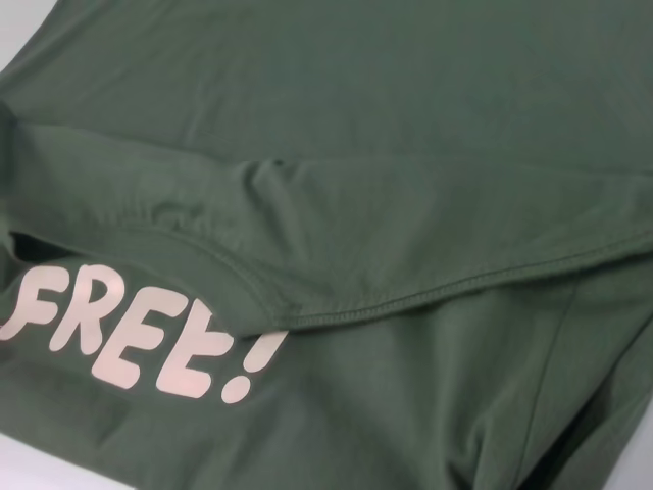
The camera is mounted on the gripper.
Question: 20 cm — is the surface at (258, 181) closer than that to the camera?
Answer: nope

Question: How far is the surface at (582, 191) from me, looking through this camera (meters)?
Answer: 0.272

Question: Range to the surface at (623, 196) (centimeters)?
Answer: 26.3

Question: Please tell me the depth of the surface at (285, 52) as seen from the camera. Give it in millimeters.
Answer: 408

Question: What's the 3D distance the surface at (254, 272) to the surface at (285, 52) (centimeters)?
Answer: 17.6

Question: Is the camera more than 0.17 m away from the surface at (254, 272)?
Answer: yep

